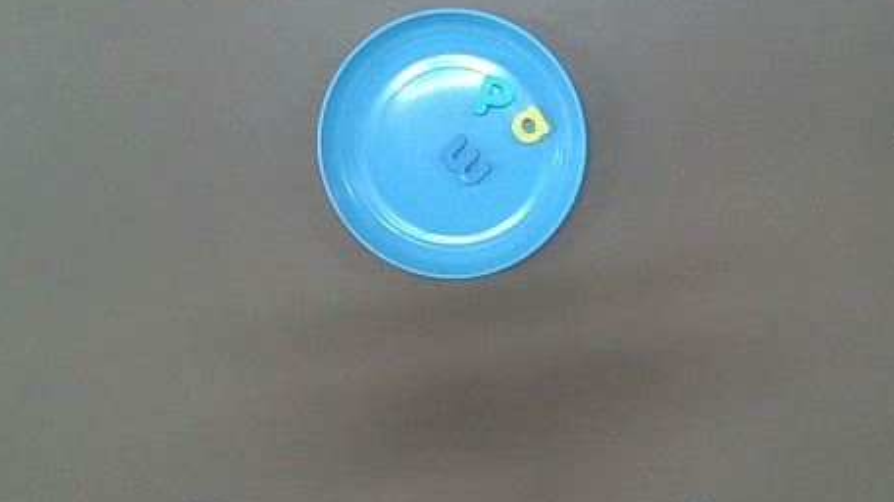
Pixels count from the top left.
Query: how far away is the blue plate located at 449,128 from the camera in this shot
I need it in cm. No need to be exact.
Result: 57
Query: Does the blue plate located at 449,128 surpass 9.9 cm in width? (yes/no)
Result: Yes.
